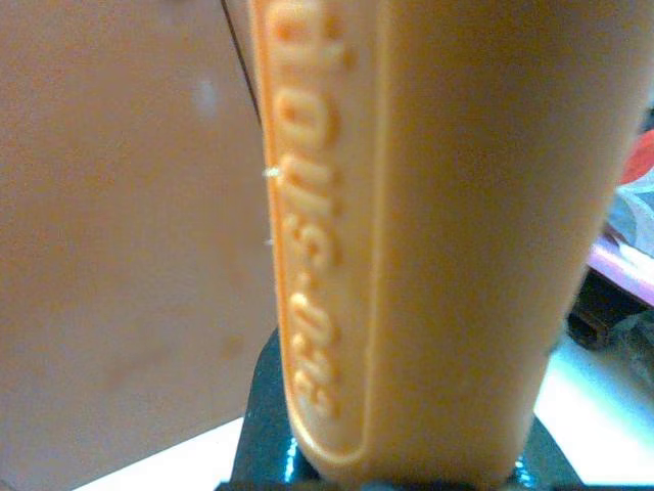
Of point x=237, y=56 and point x=608, y=151, the more distant from the viewpoint is point x=237, y=56.
Looking through the camera, point x=420, y=342 is about 5.6 centimeters away.
From the viewpoint of this photo, point x=238, y=455 is 6.8 centimeters away.
Of point x=595, y=405 and point x=294, y=437, the more remote from the camera is point x=595, y=405.
The vector from point x=608, y=151 to point x=237, y=56 has a length of 66.9 centimeters.
